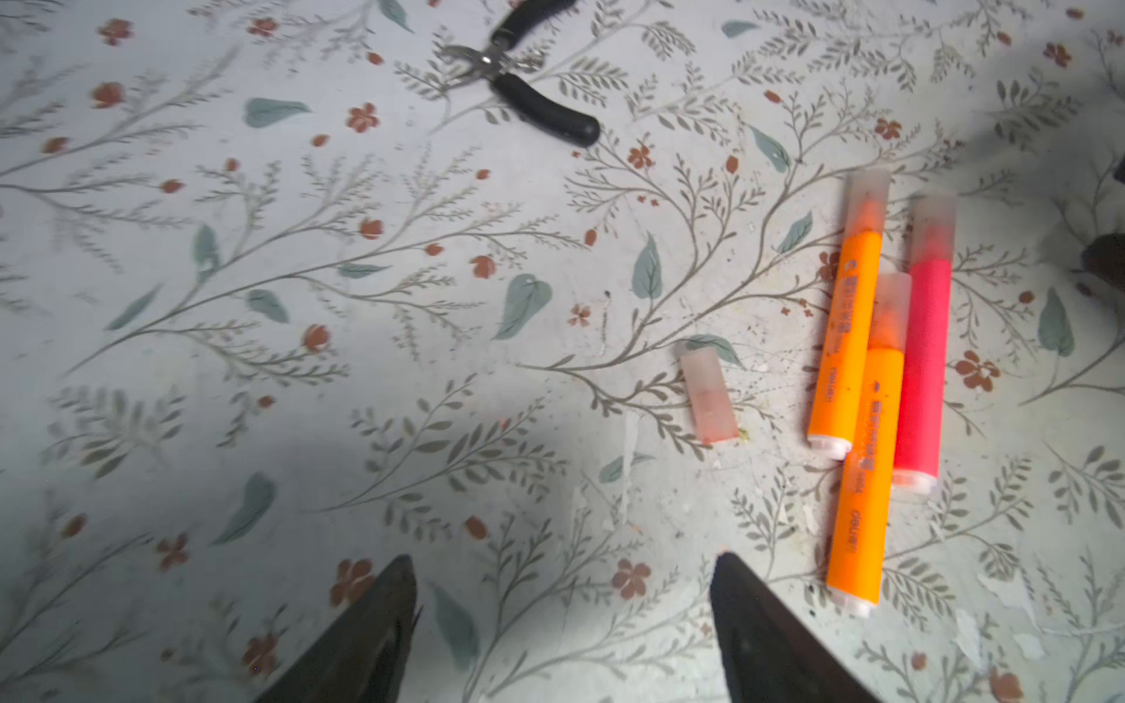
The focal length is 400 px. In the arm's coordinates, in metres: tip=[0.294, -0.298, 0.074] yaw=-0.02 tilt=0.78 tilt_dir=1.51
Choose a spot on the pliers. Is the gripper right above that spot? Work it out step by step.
Pliers: at (572, 125)
Where the gripper would land: (553, 544)
Gap right in the image ≈ 0.008 m
Gap up in the image ≈ 0.177 m
Image right, in the arm's axes = (cos(yaw), sin(yaw)) = (cos(-0.02), sin(-0.02)) = (1.000, -0.020)
Image up, in the arm's axes = (-sin(yaw), cos(yaw)) = (0.020, 1.000)
Move = gap right · image right + gap up · image up = 0.008 · (1.000, -0.020) + 0.177 · (0.020, 1.000) = (0.012, 0.177) m
Target = tip + move = (0.294, -0.298) + (0.012, 0.177) = (0.306, -0.121) m
Length of the move = √(0.012² + 0.177²) = 0.177 m
Lined up (within 0.02 m)? 0.177 ≥ 0.02, so no
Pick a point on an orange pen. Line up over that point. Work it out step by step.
Orange pen: at (869, 467)
Where the gripper would land: (553, 544)
Gap right in the image ≈ 0.124 m
Gap up in the image ≈ 0.025 m
Image right, in the arm's axes = (cos(yaw), sin(yaw)) = (cos(-0.02), sin(-0.02)) = (1.000, -0.020)
Image up, in the arm's axes = (-sin(yaw), cos(yaw)) = (0.020, 1.000)
Move = gap right · image right + gap up · image up = 0.124 · (1.000, -0.020) + 0.025 · (0.020, 1.000) = (0.124, 0.023) m
Target = tip + move = (0.294, -0.298) + (0.124, 0.023) = (0.418, -0.275) m
Length of the move = √(0.124² + 0.023²) = 0.126 m
Lined up to begin with (within 0.02 m)? 0.126 ≥ 0.02, so no
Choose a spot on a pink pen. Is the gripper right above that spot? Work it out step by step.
Pink pen: at (935, 213)
Where the gripper would land: (553, 544)
Gap right in the image ≈ 0.188 m
Gap up in the image ≈ 0.139 m
Image right, in the arm's axes = (cos(yaw), sin(yaw)) = (cos(-0.02), sin(-0.02)) = (1.000, -0.020)
Image up, in the arm's axes = (-sin(yaw), cos(yaw)) = (0.020, 1.000)
Move = gap right · image right + gap up · image up = 0.188 · (1.000, -0.020) + 0.139 · (0.020, 1.000) = (0.191, 0.135) m
Target = tip + move = (0.294, -0.298) + (0.191, 0.135) = (0.485, -0.163) m
Length of the move = √(0.191² + 0.135²) = 0.234 m
Lined up (within 0.02 m)? 0.234 ≥ 0.02, so no
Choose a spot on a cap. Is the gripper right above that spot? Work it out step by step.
Cap: at (892, 286)
Where the gripper would land: (553, 544)
Gap right in the image ≈ 0.154 m
Gap up in the image ≈ 0.100 m
Image right, in the arm's axes = (cos(yaw), sin(yaw)) = (cos(-0.02), sin(-0.02)) = (1.000, -0.020)
Image up, in the arm's axes = (-sin(yaw), cos(yaw)) = (0.020, 1.000)
Move = gap right · image right + gap up · image up = 0.154 · (1.000, -0.020) + 0.100 · (0.020, 1.000) = (0.156, 0.097) m
Target = tip + move = (0.294, -0.298) + (0.156, 0.097) = (0.450, -0.201) m
Length of the move = √(0.156² + 0.097²) = 0.184 m
Lined up (within 0.02 m)? 0.184 ≥ 0.02, so no
